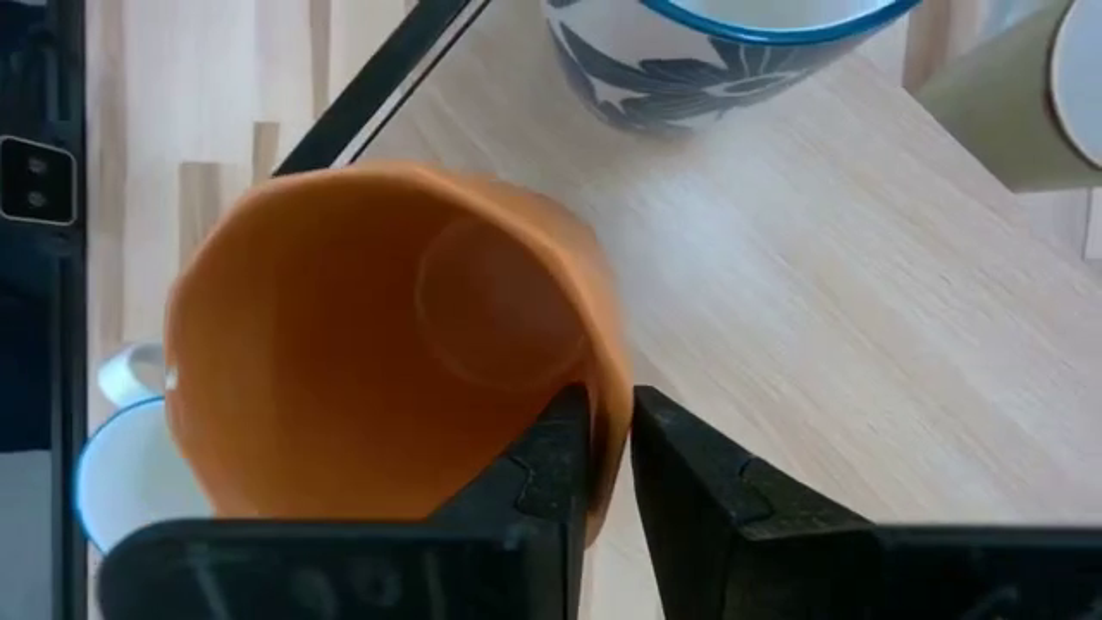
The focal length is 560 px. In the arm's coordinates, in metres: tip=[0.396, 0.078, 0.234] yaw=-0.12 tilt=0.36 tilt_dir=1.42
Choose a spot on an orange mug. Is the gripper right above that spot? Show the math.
Orange mug: pixel (391, 360)
Going straight down, the gripper lands at: (608, 408)
Offset right in the picture ≈ -0.055 m
Offset up in the picture ≈ 0.005 m
Picture right, in the arm's axes = (cos(yaw), sin(yaw)) = (cos(-0.12), sin(-0.12)) = (0.993, -0.120)
Picture up, in the arm's axes = (-sin(yaw), cos(yaw)) = (0.120, 0.993)
Move = offset right × picture right + offset up × picture up = -0.055 × (0.993, -0.120) + 0.005 × (0.120, 0.993) = (-0.054, 0.012) m
New position = tip + move = (0.396, 0.078) + (-0.054, 0.012) = (0.342, 0.090) m
Distance to move = √((-0.054)² + 0.012²) = 0.055 m
Lined up (within 0.02 m)? 0.055 ≥ 0.02, so no
